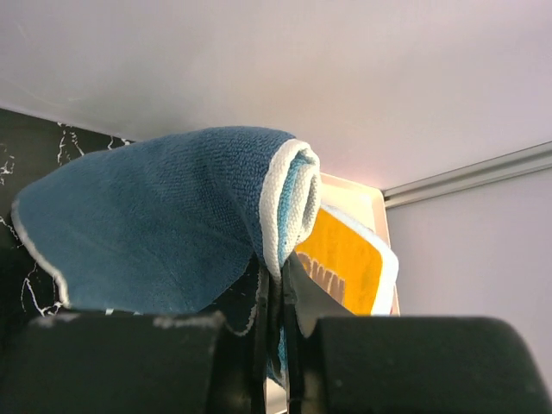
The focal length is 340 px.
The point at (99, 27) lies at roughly 21 cm from the camera.
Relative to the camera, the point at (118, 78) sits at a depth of 26 cm.
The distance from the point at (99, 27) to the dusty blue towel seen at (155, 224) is 15 cm.
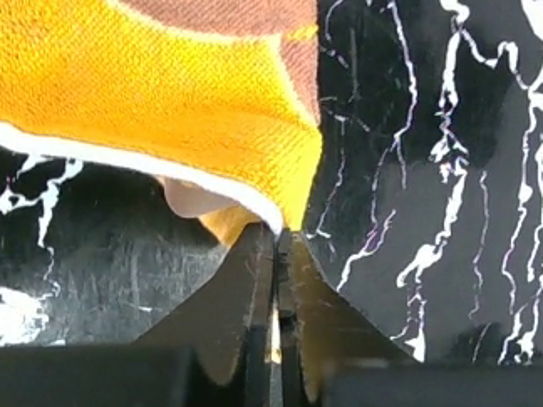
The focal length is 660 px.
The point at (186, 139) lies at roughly 17 cm from the camera.
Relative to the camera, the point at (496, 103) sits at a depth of 25 cm.
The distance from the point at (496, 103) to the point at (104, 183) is 15 cm.
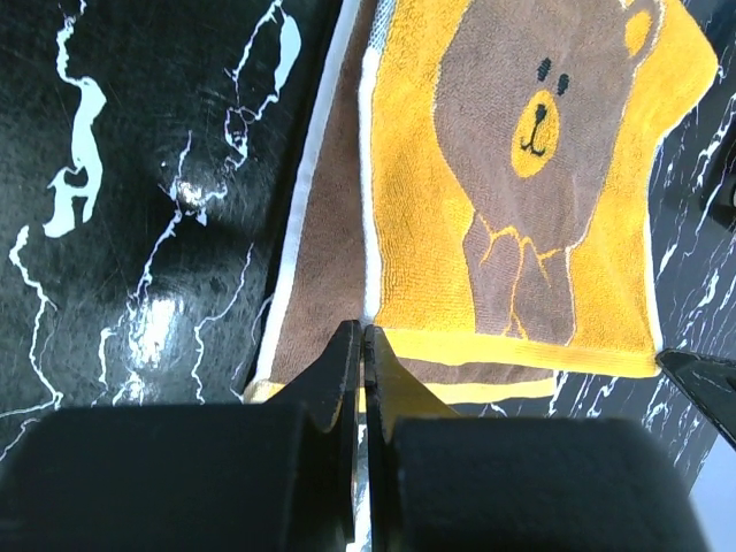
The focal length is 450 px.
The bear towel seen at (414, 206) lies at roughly 19 cm from the camera.
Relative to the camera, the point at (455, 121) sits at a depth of 20 cm.
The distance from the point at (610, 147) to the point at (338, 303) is 20 cm.
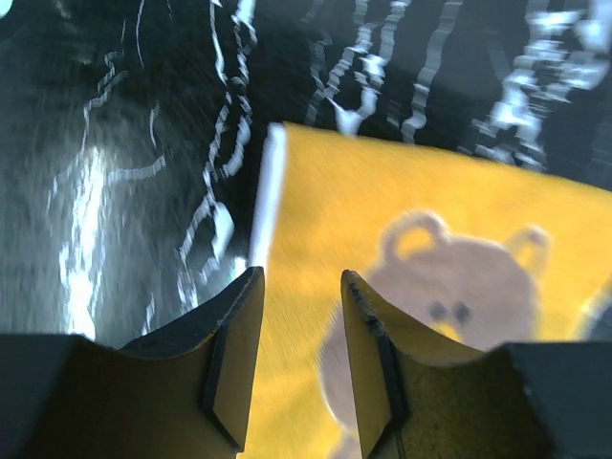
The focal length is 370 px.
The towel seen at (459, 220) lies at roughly 21 cm from the camera.
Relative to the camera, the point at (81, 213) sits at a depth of 16 cm.
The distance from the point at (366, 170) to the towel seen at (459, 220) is 6 cm.
